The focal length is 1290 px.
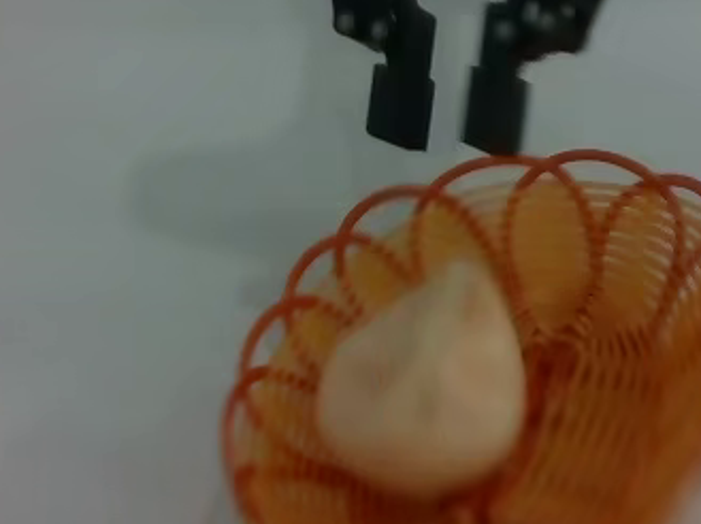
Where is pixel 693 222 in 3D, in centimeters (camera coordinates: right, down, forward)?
(11.2, -1.3, 42.4)

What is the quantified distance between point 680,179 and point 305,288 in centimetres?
13.0

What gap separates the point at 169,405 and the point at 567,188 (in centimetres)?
15.0

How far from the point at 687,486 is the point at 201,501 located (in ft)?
0.455

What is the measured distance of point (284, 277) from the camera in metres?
0.453

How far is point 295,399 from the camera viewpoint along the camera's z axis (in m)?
0.383

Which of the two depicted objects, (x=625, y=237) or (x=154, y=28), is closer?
(x=625, y=237)

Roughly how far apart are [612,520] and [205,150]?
9.58 inches

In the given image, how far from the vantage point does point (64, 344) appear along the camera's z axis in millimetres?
436

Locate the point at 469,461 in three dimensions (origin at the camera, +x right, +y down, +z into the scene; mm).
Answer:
(32, 54, 348)

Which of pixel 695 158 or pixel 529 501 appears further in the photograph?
pixel 695 158

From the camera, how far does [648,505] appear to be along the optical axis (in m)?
0.344

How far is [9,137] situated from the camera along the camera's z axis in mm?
536

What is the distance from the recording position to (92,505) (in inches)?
15.00

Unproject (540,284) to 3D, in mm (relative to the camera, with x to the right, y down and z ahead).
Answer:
(61, 7, 419)

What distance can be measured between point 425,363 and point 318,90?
22.0 centimetres

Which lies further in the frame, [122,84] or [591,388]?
[122,84]

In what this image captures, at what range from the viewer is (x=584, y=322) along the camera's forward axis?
0.408m

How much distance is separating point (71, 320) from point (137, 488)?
0.083 meters

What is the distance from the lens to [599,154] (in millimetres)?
436

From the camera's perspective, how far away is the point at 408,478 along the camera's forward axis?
0.348m
